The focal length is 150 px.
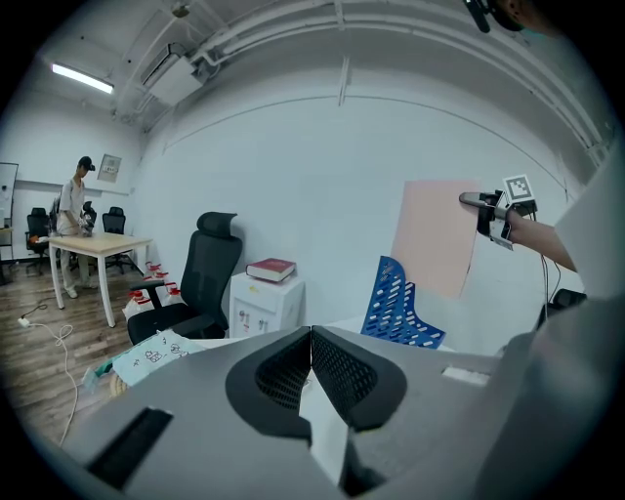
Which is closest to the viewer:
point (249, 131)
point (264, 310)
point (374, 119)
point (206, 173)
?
point (264, 310)

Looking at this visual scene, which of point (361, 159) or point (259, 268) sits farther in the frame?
point (361, 159)

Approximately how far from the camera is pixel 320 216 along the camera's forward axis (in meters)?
0.847

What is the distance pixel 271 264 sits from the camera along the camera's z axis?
77.1 cm

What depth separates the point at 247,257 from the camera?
0.997 m

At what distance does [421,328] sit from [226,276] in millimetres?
953

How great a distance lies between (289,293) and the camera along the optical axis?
668mm

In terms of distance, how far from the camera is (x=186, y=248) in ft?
3.995

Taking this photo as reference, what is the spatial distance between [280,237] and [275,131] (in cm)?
81.7

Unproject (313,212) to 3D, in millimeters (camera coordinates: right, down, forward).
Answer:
(10, -233, 857)

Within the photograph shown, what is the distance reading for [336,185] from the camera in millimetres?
815

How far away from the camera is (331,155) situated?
2.667ft

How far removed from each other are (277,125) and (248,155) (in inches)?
12.74

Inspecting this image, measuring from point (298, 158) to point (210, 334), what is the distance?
1.195m

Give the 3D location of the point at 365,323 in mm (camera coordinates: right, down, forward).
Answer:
(200, 270, 503)

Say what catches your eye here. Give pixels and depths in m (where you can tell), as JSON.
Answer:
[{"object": "folder", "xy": [436, 234]}, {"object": "holder", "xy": [399, 304], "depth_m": 0.411}]

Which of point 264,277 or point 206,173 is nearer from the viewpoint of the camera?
point 264,277

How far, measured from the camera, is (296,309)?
825mm
